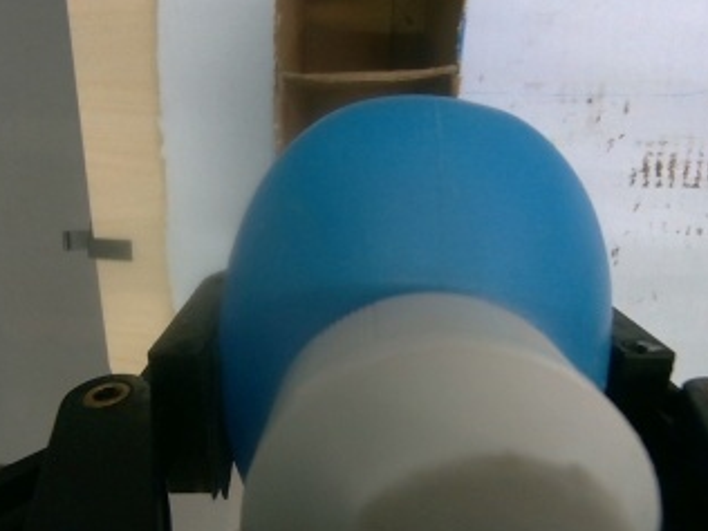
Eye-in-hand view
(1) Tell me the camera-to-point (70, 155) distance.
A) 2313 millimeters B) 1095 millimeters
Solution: B) 1095 millimeters
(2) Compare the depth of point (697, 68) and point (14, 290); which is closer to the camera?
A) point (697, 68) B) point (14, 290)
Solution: A) point (697, 68)
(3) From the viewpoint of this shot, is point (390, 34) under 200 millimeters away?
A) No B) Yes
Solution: A) No
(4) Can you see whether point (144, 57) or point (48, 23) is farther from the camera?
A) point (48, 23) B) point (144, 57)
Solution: A) point (48, 23)
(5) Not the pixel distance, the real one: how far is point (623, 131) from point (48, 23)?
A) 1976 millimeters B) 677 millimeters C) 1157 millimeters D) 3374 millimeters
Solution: C) 1157 millimeters
